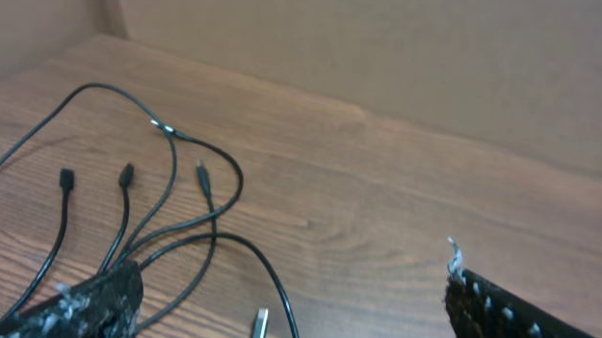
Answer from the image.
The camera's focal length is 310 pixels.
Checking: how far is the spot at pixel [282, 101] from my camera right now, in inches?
19.6 in
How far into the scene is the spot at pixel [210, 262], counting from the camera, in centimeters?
29.2 cm
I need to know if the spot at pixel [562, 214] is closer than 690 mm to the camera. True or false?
true
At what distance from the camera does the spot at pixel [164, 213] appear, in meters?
0.321 m
